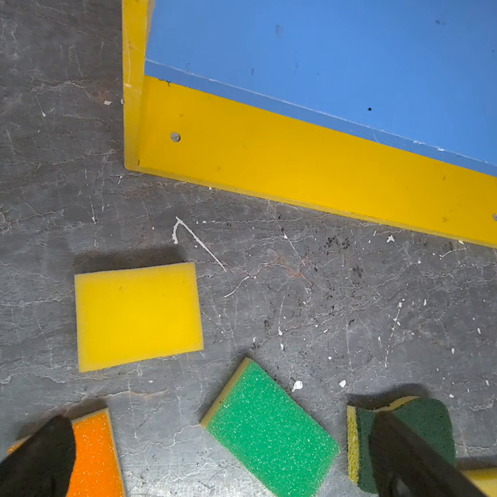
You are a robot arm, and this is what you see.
In image terms, the vertical direction the bright green sponge seen at column 280, row 444 must move to reach the yellow sponge seen at column 139, row 319 is up.
Horizontally in the image, the yellow sponge seen at column 139, row 319 is, relative to the bright green sponge seen at column 280, row 444, to the left.
